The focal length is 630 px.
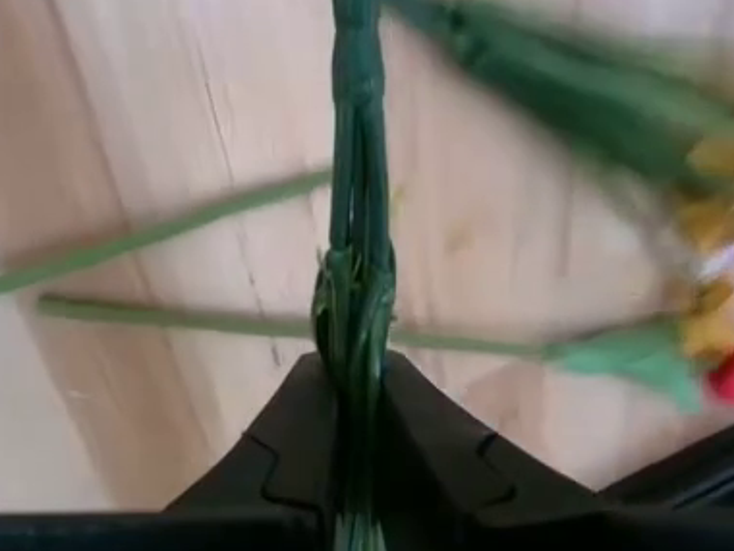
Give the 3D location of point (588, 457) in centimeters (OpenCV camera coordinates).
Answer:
(10.5, 8.8, 31.3)

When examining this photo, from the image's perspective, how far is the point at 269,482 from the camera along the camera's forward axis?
0.061 m

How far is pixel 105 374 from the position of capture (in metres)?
0.179

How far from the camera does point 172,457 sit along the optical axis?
0.665 feet

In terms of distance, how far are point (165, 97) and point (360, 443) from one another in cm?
10.9

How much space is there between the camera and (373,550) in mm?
87

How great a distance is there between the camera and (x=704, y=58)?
0.233 metres

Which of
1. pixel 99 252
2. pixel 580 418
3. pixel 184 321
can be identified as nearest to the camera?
pixel 99 252

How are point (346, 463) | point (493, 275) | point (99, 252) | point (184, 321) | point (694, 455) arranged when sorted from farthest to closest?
1. point (694, 455)
2. point (493, 275)
3. point (184, 321)
4. point (99, 252)
5. point (346, 463)

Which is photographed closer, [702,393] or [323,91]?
[323,91]

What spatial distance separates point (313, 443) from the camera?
70 mm

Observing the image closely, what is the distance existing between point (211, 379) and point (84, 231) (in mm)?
65

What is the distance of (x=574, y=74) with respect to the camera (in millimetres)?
190

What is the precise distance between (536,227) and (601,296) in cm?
5.3

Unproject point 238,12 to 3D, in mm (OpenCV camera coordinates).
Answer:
(-33, -67, 154)

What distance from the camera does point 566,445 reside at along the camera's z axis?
0.301 meters

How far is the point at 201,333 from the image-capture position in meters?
0.188

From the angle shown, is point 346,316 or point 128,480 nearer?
point 346,316

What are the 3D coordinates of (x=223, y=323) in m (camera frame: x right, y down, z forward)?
(-0.045, 0.015, 0.190)

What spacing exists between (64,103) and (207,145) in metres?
0.038

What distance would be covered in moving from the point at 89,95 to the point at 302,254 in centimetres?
7.7

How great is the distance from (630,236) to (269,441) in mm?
216

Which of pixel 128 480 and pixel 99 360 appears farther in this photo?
pixel 128 480
